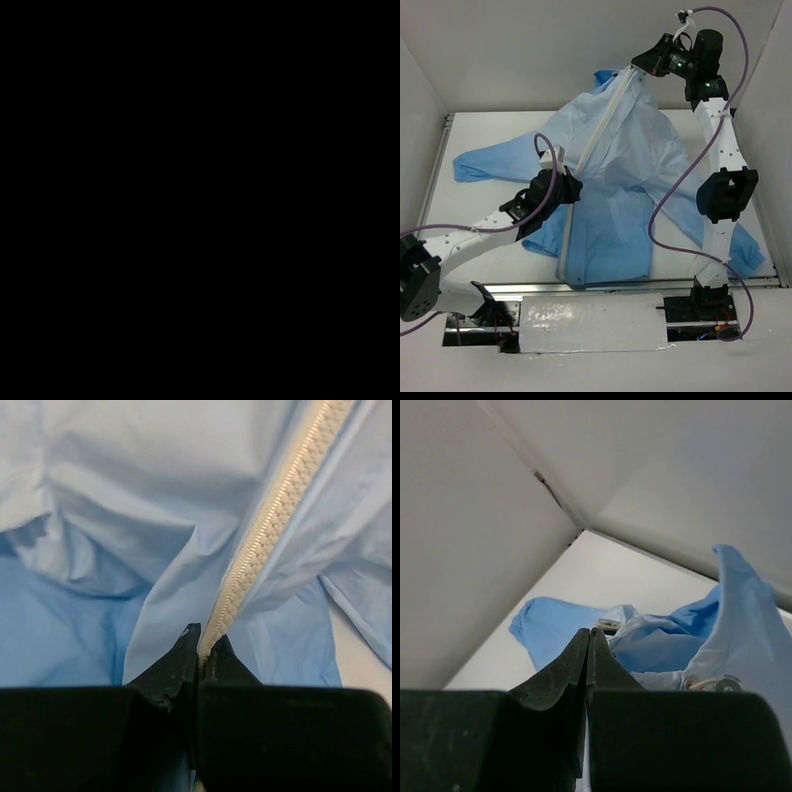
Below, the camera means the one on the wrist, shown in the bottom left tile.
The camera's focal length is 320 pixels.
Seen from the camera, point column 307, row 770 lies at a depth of 0.03m.
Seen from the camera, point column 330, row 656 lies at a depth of 0.37m.
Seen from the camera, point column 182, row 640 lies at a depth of 0.12m.
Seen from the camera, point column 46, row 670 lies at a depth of 0.27m.
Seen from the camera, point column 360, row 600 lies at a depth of 0.41m.
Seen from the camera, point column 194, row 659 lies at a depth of 0.10m.
